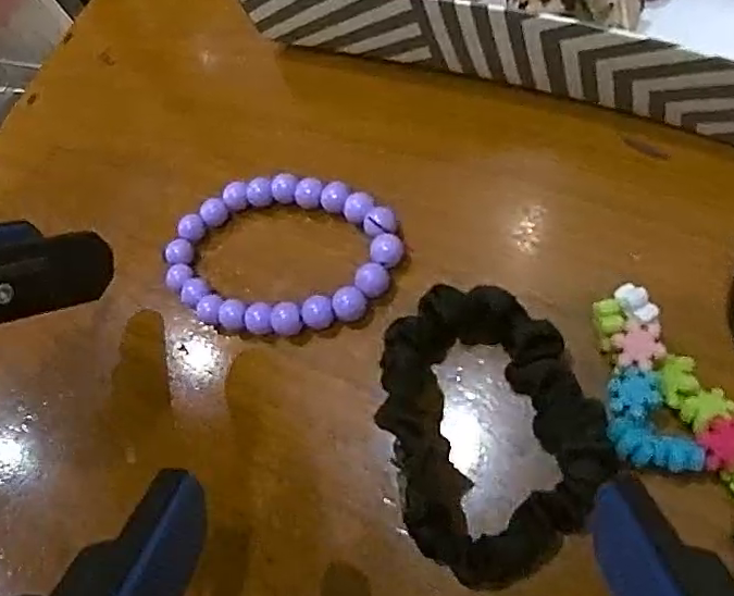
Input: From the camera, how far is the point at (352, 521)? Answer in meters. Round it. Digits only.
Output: 0.16
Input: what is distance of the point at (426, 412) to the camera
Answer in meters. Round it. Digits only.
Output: 0.17
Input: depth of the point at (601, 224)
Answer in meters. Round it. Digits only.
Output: 0.17
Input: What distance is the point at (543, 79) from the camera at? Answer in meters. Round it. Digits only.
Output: 0.19
